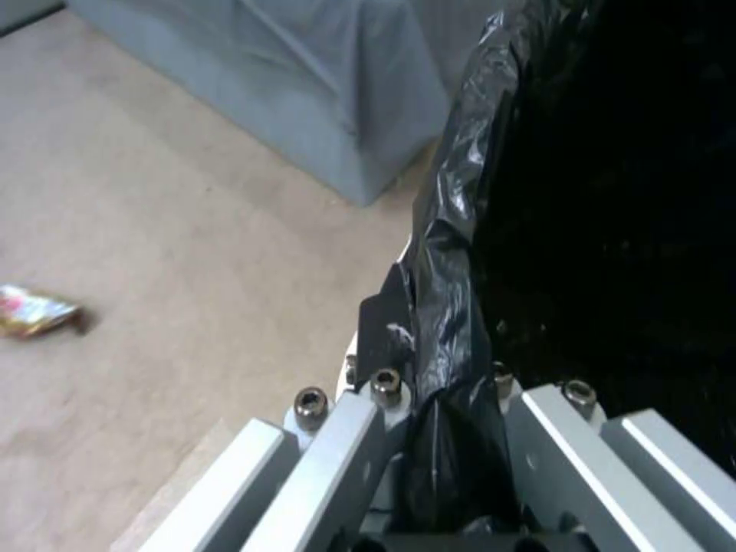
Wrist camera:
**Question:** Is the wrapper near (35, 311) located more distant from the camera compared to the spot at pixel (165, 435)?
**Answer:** Yep

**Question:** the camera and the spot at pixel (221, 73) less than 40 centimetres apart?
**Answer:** Nope

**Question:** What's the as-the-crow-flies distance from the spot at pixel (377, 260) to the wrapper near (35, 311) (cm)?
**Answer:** Approx. 53.2 centimetres

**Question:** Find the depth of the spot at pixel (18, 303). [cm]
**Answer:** Approx. 58.4 centimetres

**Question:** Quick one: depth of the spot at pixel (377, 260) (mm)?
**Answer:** Approx. 594 millimetres

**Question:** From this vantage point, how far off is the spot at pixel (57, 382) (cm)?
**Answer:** Approx. 52.5 centimetres

